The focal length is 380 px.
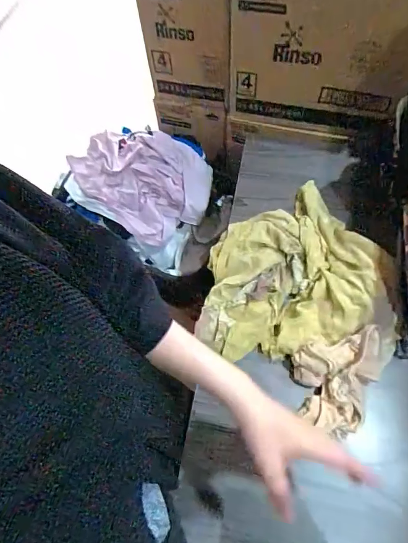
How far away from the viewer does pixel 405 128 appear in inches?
28.86

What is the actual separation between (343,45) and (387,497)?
86.1 cm

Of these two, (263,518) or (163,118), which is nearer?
(263,518)

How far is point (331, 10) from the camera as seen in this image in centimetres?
71.6

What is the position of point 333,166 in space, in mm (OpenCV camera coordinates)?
(272, -220, 795)

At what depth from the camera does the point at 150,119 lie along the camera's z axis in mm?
1061

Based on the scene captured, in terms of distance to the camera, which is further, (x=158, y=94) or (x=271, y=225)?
(x=158, y=94)

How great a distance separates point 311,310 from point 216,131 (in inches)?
25.28

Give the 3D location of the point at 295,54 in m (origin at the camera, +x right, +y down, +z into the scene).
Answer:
(0.196, -0.466, 0.811)

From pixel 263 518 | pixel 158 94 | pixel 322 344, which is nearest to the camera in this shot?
pixel 263 518

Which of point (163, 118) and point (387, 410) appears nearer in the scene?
point (387, 410)

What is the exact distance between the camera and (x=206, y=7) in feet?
2.587

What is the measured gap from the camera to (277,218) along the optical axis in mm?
725

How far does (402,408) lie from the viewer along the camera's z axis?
651 millimetres

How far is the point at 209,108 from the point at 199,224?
0.308 meters

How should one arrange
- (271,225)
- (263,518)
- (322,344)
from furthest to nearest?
(271,225) → (322,344) → (263,518)

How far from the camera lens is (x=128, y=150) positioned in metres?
0.996

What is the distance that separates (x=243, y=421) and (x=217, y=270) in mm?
340

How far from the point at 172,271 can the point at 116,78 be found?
0.533 meters

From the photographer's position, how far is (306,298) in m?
0.649

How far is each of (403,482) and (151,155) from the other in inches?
34.88

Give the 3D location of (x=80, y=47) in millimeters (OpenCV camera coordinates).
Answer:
(-308, -561, 944)

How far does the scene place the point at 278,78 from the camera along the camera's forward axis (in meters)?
0.866
